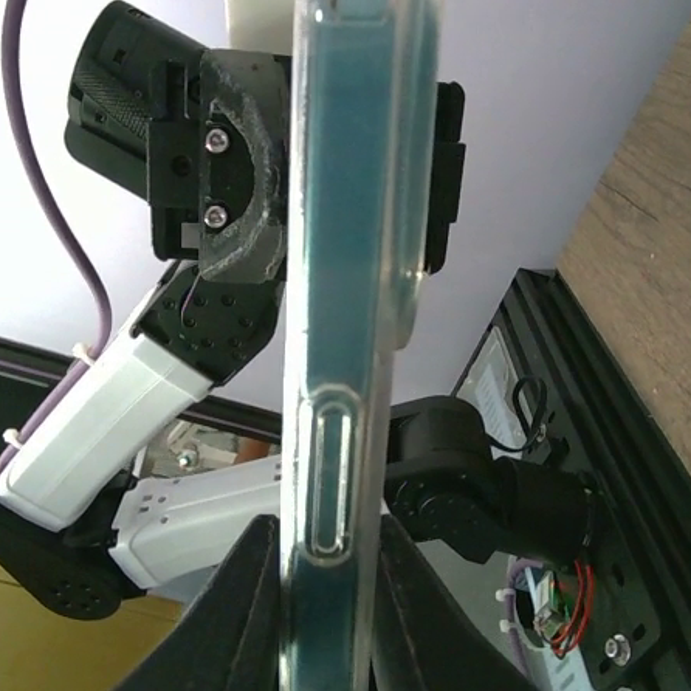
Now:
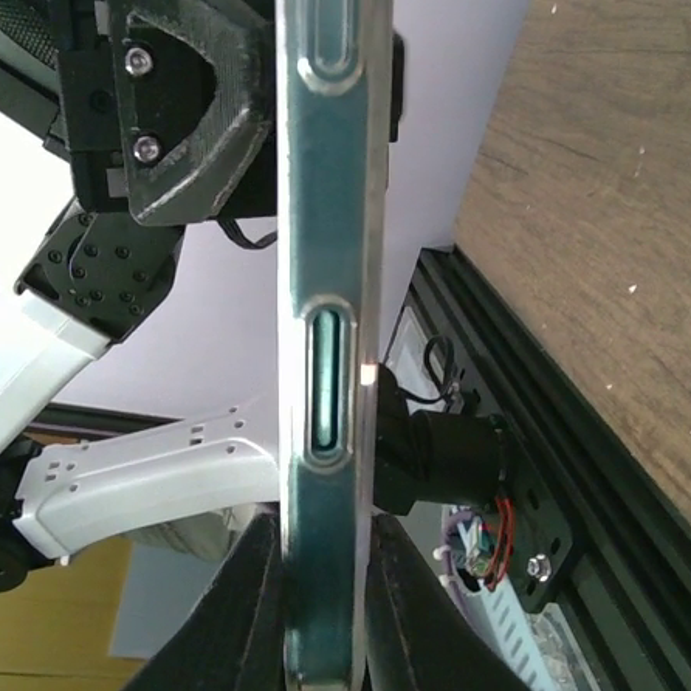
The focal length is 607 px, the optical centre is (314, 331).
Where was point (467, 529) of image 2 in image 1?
[536, 580]
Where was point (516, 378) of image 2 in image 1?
[613, 437]
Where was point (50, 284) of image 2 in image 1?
moved
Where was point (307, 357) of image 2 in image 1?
moved
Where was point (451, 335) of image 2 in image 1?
[543, 372]
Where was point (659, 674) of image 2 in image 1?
out of view
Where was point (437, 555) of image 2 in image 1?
[499, 597]
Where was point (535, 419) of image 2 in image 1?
[630, 487]
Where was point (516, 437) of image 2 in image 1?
[607, 503]
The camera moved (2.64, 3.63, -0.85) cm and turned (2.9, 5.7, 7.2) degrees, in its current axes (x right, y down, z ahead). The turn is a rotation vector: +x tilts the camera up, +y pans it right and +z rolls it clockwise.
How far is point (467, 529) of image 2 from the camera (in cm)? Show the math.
Match in image 1: (536, 580)
Lens distortion: small
Corrected for the turn = (536, 580) rotated by (-2.9, -5.7, -7.2) degrees = (504, 582)
Parallax in y = 582 - 529 = 53 px
Pixels from centre = 582 - 331 = 251 px
Depth = (focal length * move down - pixels from centre * move ahead) / parallax = (607 * 3.63 - 251 * (-0.85)) / 53 = (2203.41 - (-213.35)) / 53 = 2416.76 / 53 = 45.6 cm
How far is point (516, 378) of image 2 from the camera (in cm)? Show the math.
Match in image 1: (613, 437)
Lens distortion: small
Corrected for the turn = (613, 437) rotated by (-2.9, -5.7, -7.2) degrees = (556, 430)
Parallax in y = 430 - 378 = 52 px
Pixels from centre = 430 - 331 = 99 px
Depth = (focal length * move down - pixels from centre * move ahead) / parallax = (607 * 3.63 - 99 * (-0.85)) / 52 = (2203.41 - (-84.15)) / 52 = 2287.56 / 52 = 44.0 cm
